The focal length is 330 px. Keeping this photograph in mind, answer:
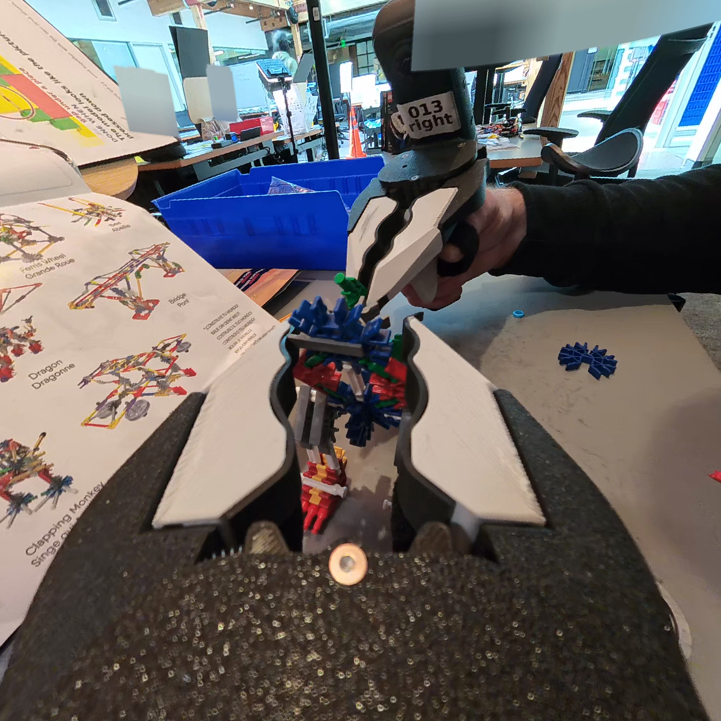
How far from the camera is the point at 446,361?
0.105 meters

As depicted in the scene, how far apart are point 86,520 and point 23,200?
0.185m

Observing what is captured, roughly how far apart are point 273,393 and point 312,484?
10.7 centimetres

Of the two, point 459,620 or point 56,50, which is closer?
point 459,620

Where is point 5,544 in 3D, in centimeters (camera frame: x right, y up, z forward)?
(-10.6, -5.5, 9.6)

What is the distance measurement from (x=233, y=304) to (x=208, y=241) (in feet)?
1.162

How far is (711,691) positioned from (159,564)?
0.199 meters

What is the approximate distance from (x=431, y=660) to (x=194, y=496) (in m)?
0.049

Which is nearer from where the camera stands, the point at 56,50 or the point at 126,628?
the point at 126,628

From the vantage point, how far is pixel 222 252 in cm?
47.3

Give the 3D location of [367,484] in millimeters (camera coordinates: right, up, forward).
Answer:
(4, -76, 202)

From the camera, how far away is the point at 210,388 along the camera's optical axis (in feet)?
0.305

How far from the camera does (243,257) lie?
1.539ft

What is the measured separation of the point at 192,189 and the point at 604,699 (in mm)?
622

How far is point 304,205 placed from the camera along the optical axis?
384 mm

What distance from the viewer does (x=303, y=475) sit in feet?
0.597

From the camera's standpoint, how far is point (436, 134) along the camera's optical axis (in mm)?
241

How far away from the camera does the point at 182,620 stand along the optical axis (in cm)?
4.5

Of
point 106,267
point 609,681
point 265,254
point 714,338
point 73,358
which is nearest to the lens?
point 609,681

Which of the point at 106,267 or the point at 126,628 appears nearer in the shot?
the point at 126,628

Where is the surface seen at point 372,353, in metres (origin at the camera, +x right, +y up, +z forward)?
(0.005, 0.003, 0.125)

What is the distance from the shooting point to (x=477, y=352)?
0.285 metres

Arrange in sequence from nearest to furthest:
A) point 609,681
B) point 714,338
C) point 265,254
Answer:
point 609,681, point 265,254, point 714,338
